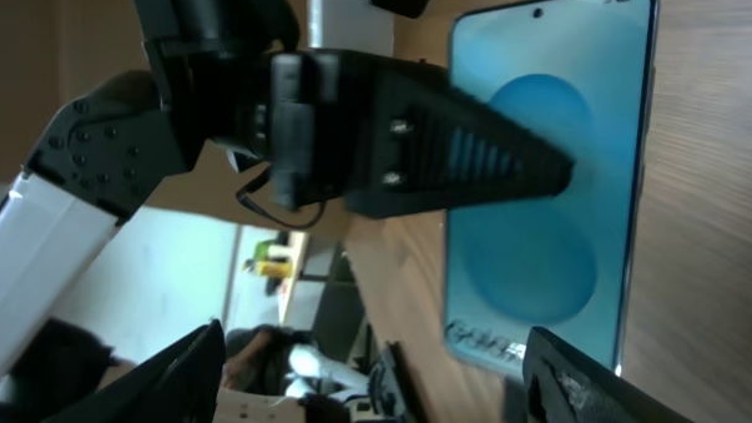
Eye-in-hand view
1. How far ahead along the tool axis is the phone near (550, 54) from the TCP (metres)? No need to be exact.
Around 0.07m to go.
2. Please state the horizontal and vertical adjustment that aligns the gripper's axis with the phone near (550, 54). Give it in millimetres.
Move the gripper 60mm right and 59mm up.
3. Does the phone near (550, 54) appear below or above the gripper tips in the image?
The phone near (550, 54) appears above the gripper tips in the image.
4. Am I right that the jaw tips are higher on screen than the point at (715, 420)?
Yes.
